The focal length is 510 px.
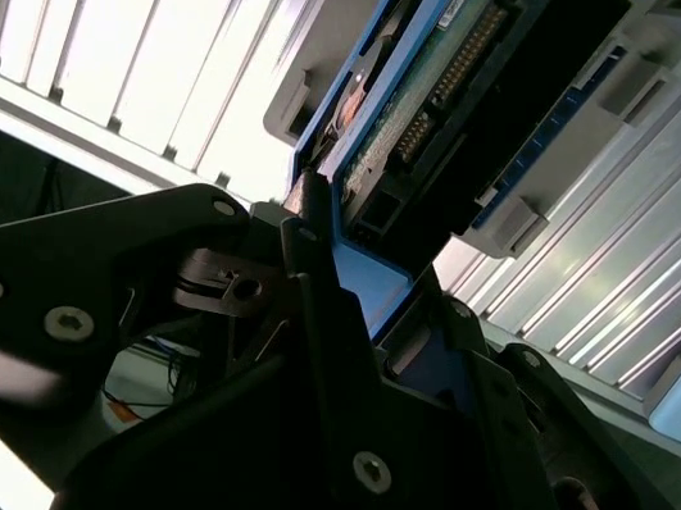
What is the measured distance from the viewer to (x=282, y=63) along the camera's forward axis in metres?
0.320

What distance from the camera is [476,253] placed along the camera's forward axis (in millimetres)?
394

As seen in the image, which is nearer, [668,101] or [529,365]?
[529,365]

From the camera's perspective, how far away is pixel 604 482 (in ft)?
0.322

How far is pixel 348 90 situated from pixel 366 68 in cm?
1.6

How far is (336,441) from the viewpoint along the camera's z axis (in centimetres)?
6.8

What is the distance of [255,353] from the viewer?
10.3cm

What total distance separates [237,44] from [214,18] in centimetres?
1.9

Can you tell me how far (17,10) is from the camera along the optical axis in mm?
297

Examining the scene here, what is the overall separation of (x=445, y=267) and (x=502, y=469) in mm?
328

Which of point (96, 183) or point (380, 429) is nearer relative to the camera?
point (380, 429)

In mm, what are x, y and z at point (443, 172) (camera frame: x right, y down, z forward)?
(26, -21, 130)

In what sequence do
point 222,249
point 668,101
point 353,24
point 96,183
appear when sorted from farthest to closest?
point 96,183, point 668,101, point 353,24, point 222,249

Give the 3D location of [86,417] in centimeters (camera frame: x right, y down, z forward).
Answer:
(-3.7, 2.3, 7.1)

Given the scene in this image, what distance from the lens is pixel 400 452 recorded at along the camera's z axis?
0.072 meters

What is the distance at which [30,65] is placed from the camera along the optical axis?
0.314 meters

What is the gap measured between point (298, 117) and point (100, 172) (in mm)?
152

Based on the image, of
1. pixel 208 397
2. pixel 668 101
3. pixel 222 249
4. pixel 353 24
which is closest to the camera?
pixel 208 397

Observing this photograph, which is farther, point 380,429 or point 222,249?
point 222,249

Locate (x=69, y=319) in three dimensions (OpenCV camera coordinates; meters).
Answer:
(-0.039, 0.009, 0.071)

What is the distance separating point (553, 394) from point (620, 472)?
0.067 feet

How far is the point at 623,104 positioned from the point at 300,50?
20.0 centimetres

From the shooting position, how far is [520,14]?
0.113 m
